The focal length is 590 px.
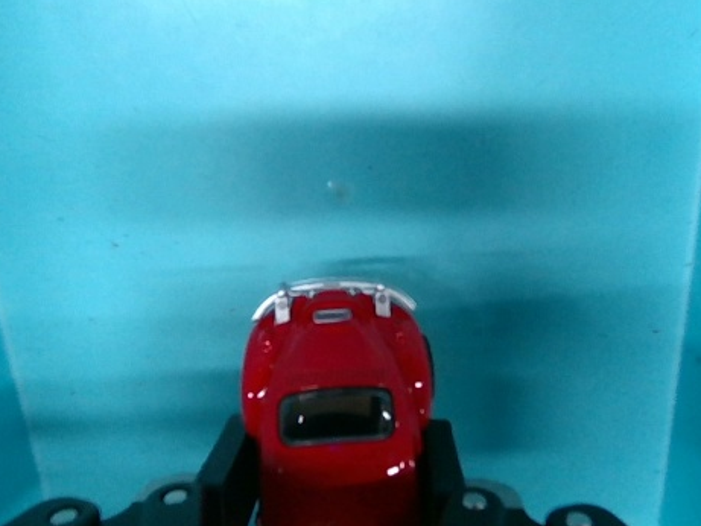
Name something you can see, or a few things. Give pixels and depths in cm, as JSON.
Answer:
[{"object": "red beetle toy", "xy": [332, 443], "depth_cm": 12.3}, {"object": "box floor", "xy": [348, 98], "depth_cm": 17.1}]

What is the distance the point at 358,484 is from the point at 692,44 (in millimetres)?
154

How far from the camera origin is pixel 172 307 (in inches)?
7.60

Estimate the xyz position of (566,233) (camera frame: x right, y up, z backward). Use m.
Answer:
(0.069, 0.010, -0.184)

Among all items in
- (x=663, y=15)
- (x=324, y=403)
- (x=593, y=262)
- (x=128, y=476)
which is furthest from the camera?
(x=128, y=476)

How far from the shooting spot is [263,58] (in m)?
0.168

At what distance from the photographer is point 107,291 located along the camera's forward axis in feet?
0.628

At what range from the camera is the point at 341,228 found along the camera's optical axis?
184mm

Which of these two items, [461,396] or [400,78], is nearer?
[400,78]

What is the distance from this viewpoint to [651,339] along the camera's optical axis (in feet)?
0.642

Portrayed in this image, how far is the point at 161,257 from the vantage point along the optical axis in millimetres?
188

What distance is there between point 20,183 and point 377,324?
117 millimetres

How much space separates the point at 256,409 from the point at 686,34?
15.9 cm

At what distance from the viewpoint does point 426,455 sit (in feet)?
0.448

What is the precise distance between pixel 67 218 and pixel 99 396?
62 mm

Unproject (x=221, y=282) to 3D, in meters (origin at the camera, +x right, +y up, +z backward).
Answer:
(-0.041, -0.006, -0.190)

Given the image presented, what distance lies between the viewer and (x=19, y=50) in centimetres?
16.7

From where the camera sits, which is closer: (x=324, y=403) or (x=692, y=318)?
(x=324, y=403)
